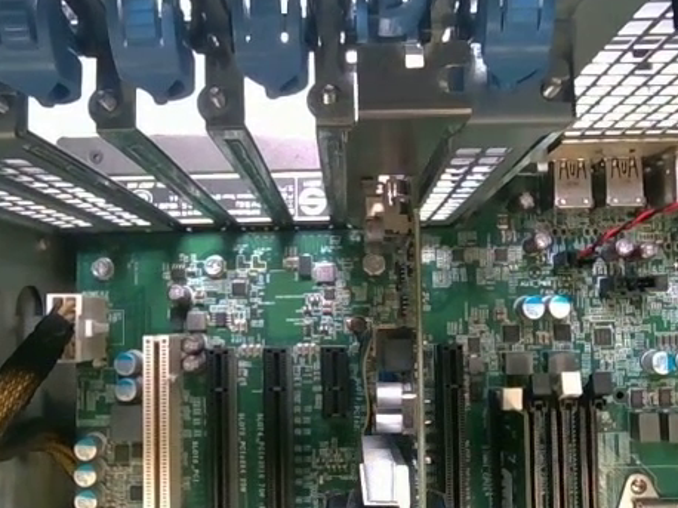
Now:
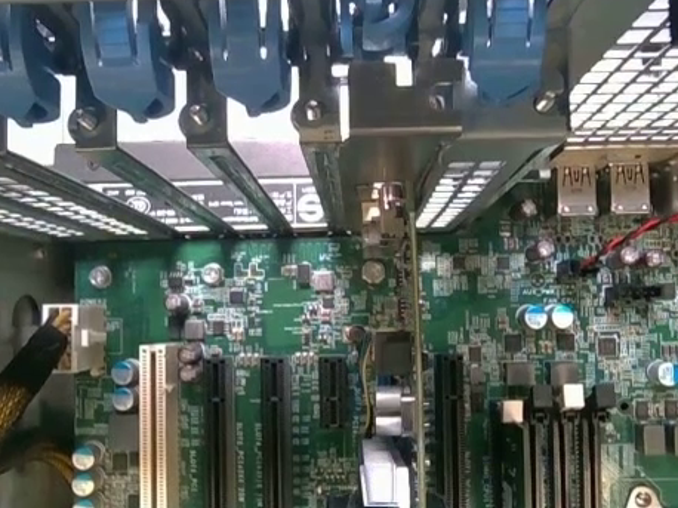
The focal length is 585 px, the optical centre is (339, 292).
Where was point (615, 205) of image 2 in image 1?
[610, 197]
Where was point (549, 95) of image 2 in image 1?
[556, 81]
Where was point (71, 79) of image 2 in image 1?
[93, 61]
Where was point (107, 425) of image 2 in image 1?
[109, 416]
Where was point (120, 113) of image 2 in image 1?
[141, 95]
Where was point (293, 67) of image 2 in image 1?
[310, 52]
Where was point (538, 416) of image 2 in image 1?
[536, 404]
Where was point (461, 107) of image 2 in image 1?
[471, 90]
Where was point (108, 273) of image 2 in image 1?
[111, 264]
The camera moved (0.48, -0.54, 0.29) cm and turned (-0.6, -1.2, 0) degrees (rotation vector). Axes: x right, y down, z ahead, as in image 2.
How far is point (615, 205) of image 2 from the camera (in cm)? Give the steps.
Match in image 1: (610, 197)
Lens distortion: small
Without the rotation = (610, 197) rotated by (0.6, 1.2, 0) degrees = (626, 190)
Disparity in y = 190 - 205 = -15 px
Pixels from centre = 190 - 292 = -102 px
Depth = (focal length * move down - pixels from centre * move ahead) / disparity = (585 * (-0.54) - (-102) * 0.29) / (-15) = (-315.9 - (-29.58)) / (-15) = -286.32 / (-15) = 19.1 cm
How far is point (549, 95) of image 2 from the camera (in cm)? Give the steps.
Match in image 1: (556, 81)
Lens distortion: small
Without the rotation = (556, 81) rotated by (0.6, 1.2, 0) degrees = (571, 72)
Disparity in y = 72 - 95 = -23 px
Pixels from centre = 72 - 292 = -220 px
Depth = (focal length * move down - pixels from centre * move ahead) / disparity = (585 * (-0.54) - (-220) * 0.29) / (-23) = (-315.9 - (-63.8)) / (-23) = -252.1 / (-23) = 11.0 cm
